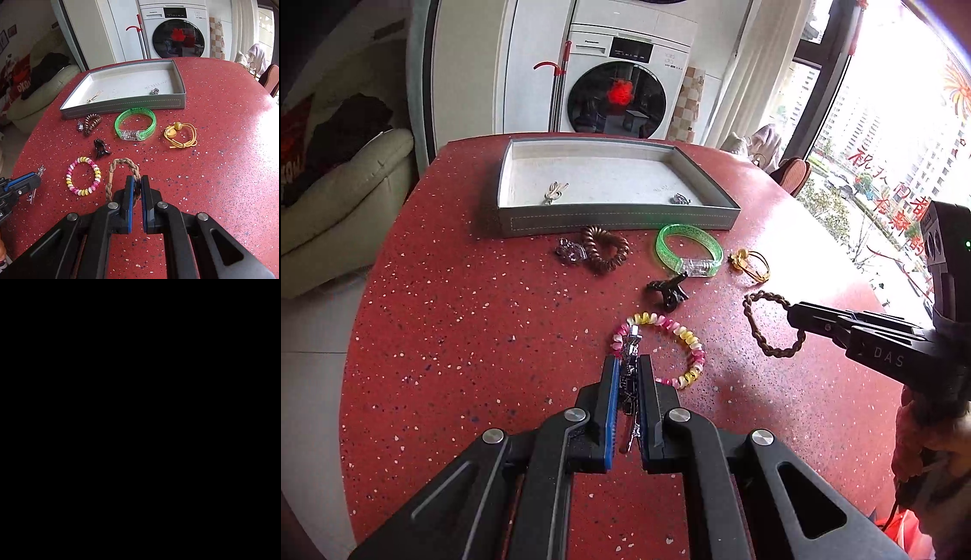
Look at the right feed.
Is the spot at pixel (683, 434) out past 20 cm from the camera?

No.

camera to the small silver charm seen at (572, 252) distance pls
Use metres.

In this image, the depth of the small silver charm seen at (572, 252) is roughly 0.236 m.

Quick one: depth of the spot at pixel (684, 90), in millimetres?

The range from the camera to the spot at pixel (684, 90) is 1098 mm.

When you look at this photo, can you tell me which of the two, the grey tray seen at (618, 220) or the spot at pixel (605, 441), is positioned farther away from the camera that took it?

Measured from the camera, the farther of the grey tray seen at (618, 220) and the spot at pixel (605, 441) is the grey tray seen at (618, 220).

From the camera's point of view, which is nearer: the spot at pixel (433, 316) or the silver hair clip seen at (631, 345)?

Looking at the spot at pixel (433, 316) and the silver hair clip seen at (631, 345), what sits nearer the lens is the silver hair clip seen at (631, 345).

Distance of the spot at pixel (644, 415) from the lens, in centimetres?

The range from the camera to the spot at pixel (644, 415) is 7.7 cm.

